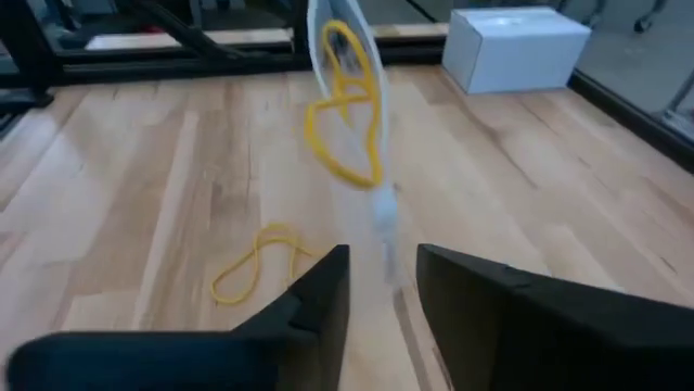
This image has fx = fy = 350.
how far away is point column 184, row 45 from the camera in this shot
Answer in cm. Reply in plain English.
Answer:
The camera is separated from point column 184, row 45 by 47.2 cm.
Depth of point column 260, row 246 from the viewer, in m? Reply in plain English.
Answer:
Point column 260, row 246 sits 0.285 m from the camera.
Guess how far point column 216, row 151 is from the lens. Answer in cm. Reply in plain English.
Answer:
From where the picture was taken, point column 216, row 151 is about 37.6 cm away.
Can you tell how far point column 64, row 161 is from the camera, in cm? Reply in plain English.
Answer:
The camera sees point column 64, row 161 at a depth of 35.5 cm.
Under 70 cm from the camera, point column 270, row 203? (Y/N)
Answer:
Y
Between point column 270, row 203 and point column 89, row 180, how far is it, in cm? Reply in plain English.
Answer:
Straight-line distance, point column 89, row 180 to point column 270, row 203: 18.1 cm.
